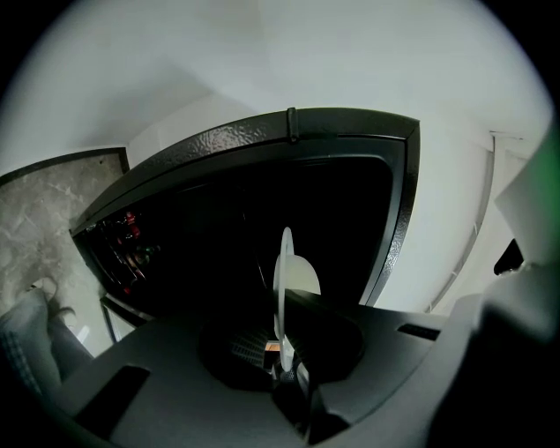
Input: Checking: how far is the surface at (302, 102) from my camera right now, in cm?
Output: 38.4 centimeters
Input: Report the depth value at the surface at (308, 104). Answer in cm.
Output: 38.6 centimeters
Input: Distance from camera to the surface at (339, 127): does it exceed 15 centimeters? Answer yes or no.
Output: No
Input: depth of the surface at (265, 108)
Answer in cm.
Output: 39.3 centimeters
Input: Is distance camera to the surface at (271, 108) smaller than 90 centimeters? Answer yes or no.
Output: Yes
